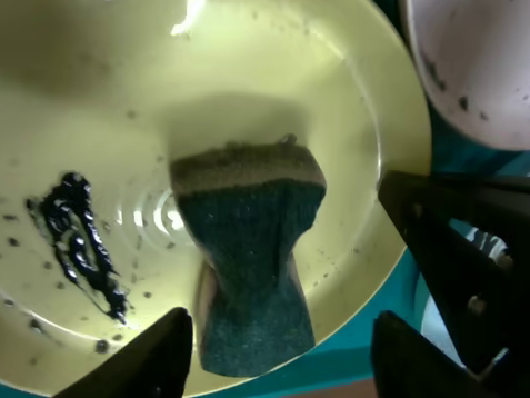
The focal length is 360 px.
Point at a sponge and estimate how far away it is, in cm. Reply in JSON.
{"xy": [253, 254], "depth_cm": 12.4}
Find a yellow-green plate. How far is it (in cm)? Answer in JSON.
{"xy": [26, 98], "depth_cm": 10.6}
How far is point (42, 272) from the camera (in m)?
0.136
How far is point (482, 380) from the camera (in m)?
0.117
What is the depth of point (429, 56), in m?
0.138
